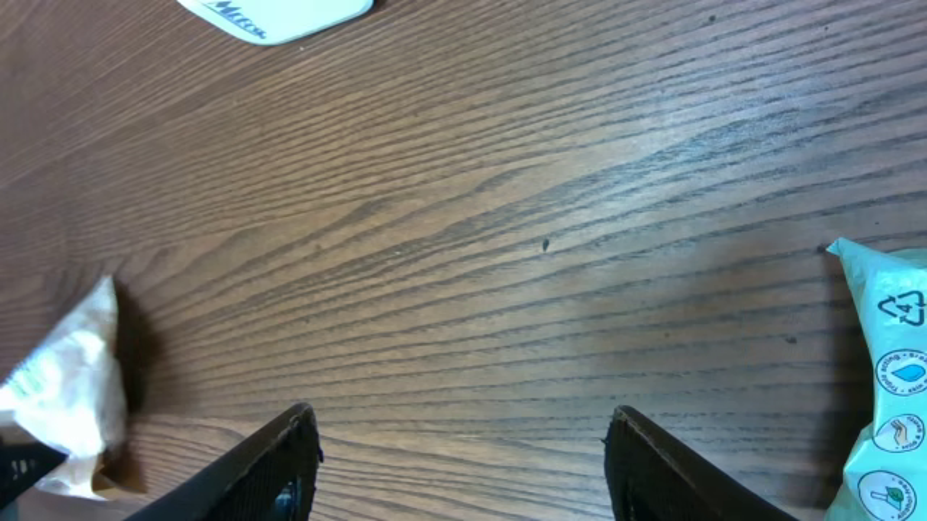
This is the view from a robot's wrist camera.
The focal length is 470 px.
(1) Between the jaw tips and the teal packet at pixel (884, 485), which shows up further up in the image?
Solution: In the image, the jaw tips appear further up.
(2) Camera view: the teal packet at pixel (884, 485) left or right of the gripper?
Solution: Hmm, right.
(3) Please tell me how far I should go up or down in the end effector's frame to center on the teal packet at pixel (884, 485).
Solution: It's 3.7 centimeters down in the gripper's frame.
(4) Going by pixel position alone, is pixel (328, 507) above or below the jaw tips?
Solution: Pixel (328, 507) appears below the jaw tips in the photo.
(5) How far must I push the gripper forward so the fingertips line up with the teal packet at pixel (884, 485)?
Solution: 1.8 centimeters more.
